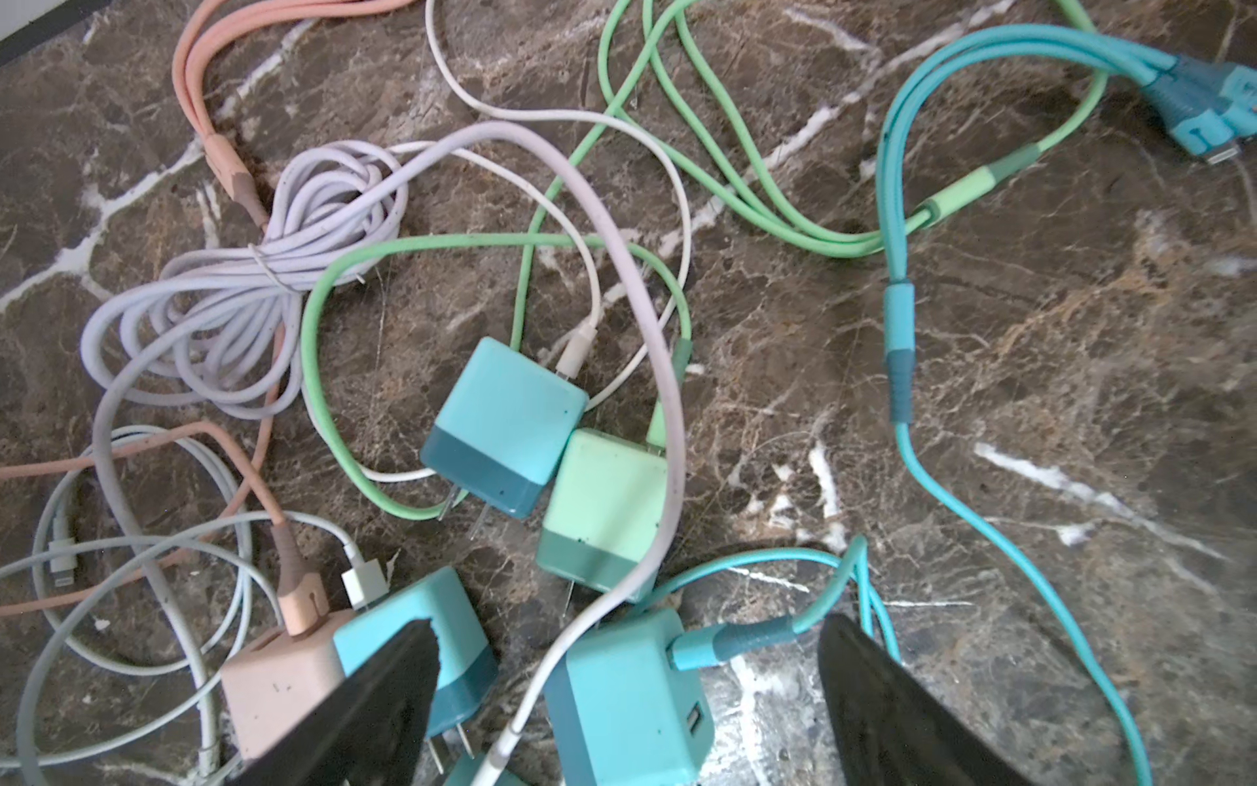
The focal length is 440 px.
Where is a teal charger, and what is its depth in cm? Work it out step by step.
Location: (632, 701)
Edge pixels: (552, 727), (702, 691)
Size in pixels = √((702 - 552)² + (727 - 691)²) = 154 px
Real size ≈ 4.9 cm
Depth = focal length × real size / size in pixels = 440 × 4.9 / 154 = 14.0 cm
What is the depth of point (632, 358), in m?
0.167
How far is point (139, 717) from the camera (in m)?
0.188
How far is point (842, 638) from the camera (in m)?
0.084
